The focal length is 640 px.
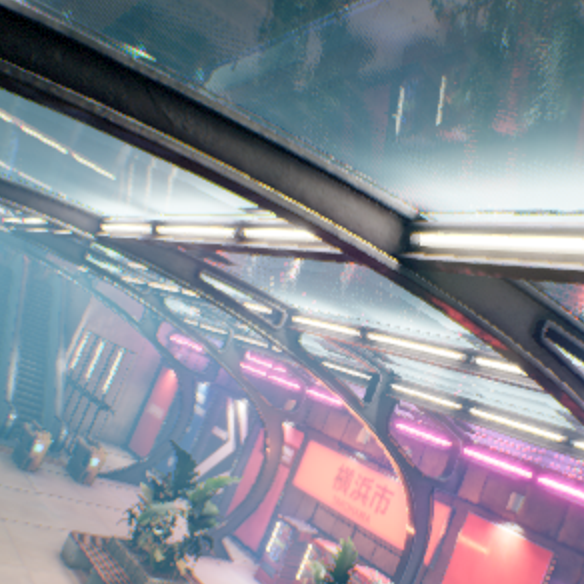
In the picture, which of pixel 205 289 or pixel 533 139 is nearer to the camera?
pixel 205 289

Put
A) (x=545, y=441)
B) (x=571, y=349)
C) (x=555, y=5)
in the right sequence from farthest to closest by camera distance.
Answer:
(x=555, y=5) → (x=545, y=441) → (x=571, y=349)

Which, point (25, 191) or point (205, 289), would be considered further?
point (205, 289)

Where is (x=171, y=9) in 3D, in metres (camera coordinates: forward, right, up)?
(21.85, -3.45, 8.49)

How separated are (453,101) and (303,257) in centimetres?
1513

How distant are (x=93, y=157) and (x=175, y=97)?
3176 cm

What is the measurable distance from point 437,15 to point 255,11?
5.59 metres

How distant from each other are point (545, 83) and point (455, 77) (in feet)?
9.25

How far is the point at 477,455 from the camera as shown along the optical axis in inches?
567

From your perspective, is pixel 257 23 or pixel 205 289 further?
pixel 257 23

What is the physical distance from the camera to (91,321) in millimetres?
32211

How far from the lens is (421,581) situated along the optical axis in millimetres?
15386

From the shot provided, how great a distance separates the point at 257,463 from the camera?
23225 mm

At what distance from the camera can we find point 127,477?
2564cm

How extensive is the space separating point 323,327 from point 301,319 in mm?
765

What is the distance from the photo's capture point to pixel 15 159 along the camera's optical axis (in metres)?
45.2

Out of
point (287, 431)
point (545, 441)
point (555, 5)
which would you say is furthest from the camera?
point (287, 431)

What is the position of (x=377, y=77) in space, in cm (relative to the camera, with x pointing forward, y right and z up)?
(2058, 279, 648)

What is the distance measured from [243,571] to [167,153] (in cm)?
1840

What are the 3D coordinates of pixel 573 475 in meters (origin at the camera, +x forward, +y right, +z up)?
(13.34, 6.39, -4.15)

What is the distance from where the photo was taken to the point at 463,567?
47.2 feet

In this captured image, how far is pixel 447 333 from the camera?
47829 millimetres

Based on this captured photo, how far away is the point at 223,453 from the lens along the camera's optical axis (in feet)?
83.2
